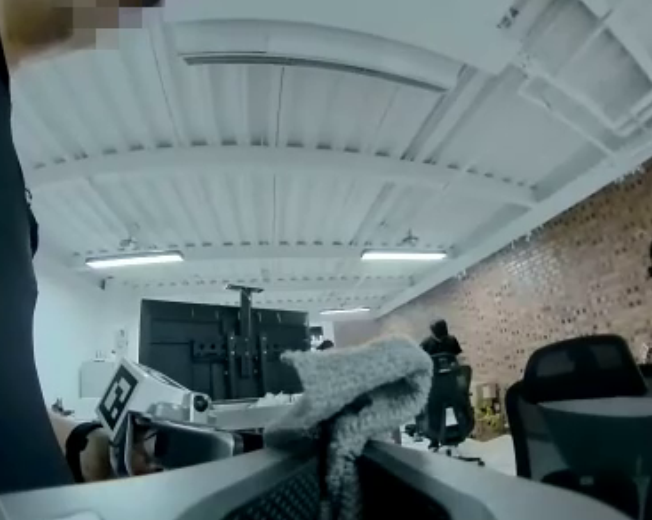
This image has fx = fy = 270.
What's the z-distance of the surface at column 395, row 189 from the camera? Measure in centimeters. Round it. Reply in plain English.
Seen from the camera, the surface at column 395, row 189 lies at a depth of 275 cm.
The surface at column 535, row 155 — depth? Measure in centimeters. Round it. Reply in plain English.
Along the camera's viewing axis, the surface at column 535, row 155 is 223 cm out.
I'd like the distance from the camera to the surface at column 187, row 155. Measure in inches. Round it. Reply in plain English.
The distance from the camera to the surface at column 187, row 155 is 81 in.
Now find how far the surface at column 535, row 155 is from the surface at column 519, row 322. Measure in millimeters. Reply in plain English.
Measured in 3D, the distance from the surface at column 519, row 322 to the surface at column 535, row 155 is 1955 mm.
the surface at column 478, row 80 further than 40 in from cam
Yes.
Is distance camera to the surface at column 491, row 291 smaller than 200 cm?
No.
